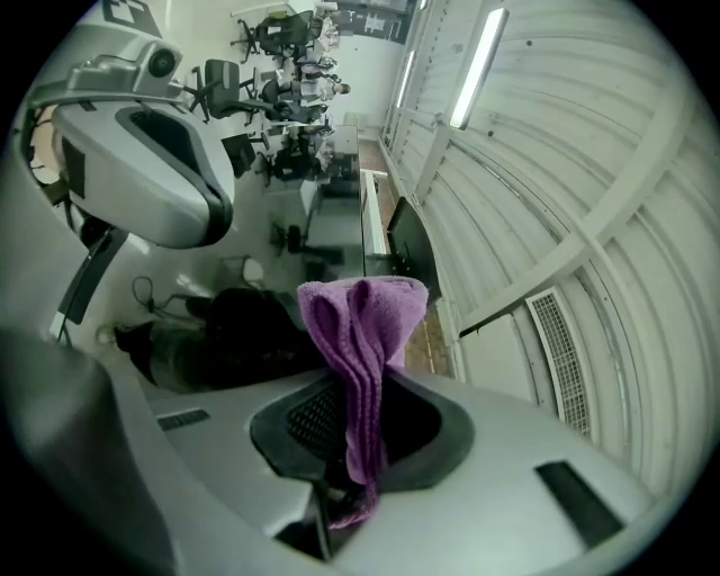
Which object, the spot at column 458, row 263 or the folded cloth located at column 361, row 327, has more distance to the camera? the spot at column 458, row 263
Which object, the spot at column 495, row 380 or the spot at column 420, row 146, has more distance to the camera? the spot at column 420, row 146
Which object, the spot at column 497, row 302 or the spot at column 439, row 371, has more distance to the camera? the spot at column 439, row 371
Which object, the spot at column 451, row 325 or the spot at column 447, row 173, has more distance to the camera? the spot at column 447, row 173
